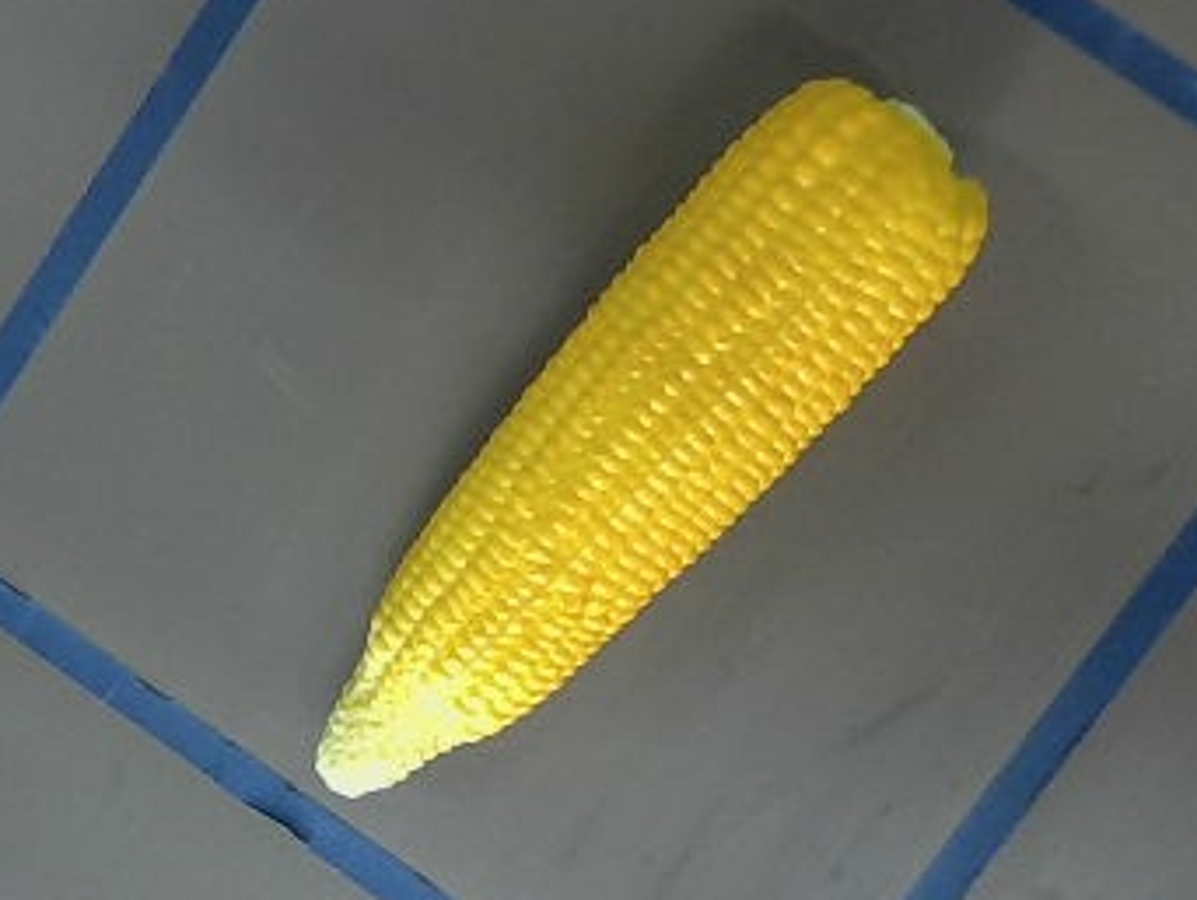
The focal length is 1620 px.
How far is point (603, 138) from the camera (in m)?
0.350
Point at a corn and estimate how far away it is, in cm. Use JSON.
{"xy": [831, 229], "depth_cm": 30.1}
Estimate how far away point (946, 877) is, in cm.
35.3
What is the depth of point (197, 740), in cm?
36.9
